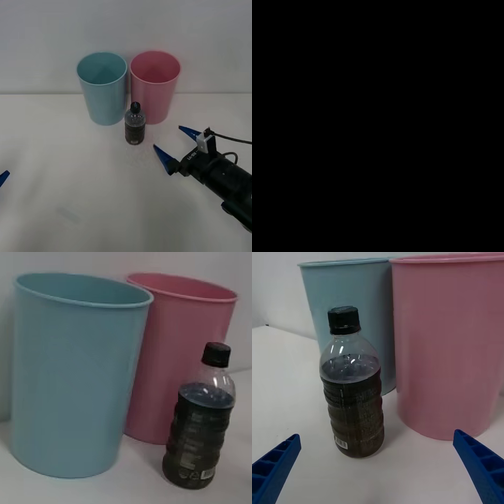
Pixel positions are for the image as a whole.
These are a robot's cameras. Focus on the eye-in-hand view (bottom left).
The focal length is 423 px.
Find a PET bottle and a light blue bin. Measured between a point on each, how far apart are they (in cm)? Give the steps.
PET bottle: pixel (196, 417), depth ≈ 47.7 cm
Light blue bin: pixel (76, 372), depth ≈ 44.2 cm
Offset across the image ≈ 14.2 cm
Depth offset = 47.7 − 44.2 = 3.5 cm
Straight-line distance = √(offset across the image² + depth offset²) = √(14.2² + 3.5²) = 14.6 cm
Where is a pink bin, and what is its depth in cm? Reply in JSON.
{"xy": [174, 352], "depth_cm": 54.9}
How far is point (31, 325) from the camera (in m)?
0.436
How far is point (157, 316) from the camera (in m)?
0.534
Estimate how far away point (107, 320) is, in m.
0.423
